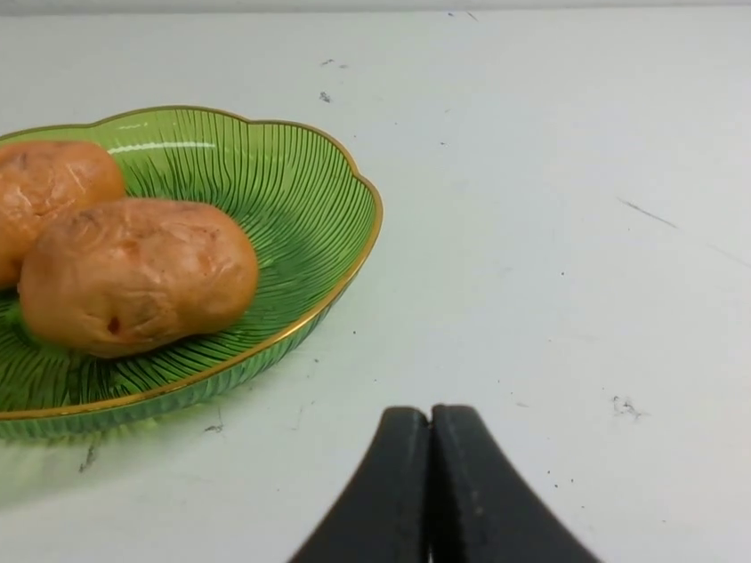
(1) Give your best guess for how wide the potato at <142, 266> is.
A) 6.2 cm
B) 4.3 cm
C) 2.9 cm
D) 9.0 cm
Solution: A)
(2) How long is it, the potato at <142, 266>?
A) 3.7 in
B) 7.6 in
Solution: A)
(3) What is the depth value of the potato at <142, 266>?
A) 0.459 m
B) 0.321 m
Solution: B)
